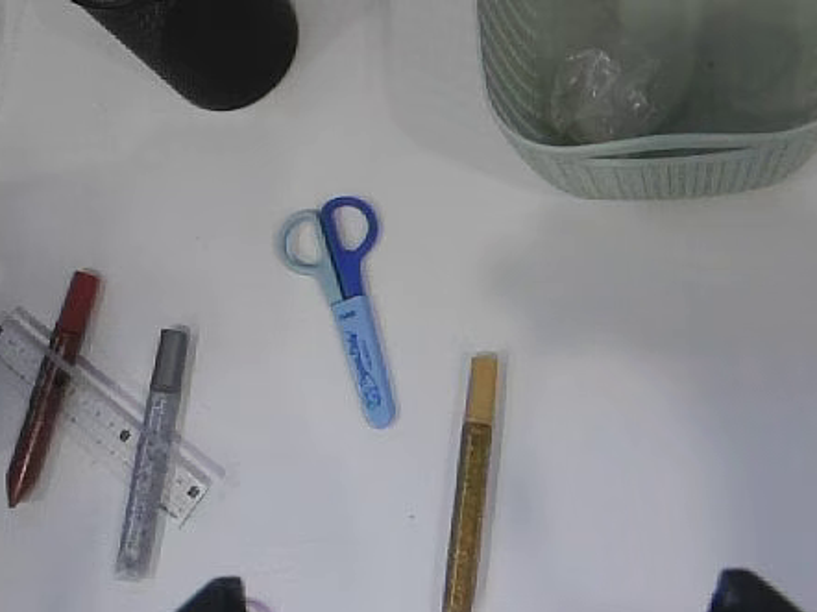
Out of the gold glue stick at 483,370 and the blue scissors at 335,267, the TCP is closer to the gold glue stick.
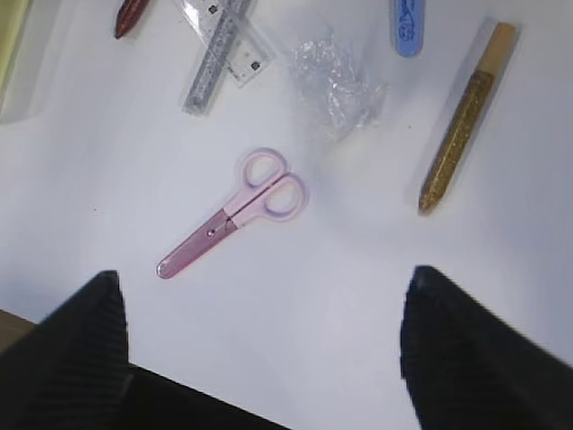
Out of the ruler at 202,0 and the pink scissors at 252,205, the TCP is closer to the pink scissors.
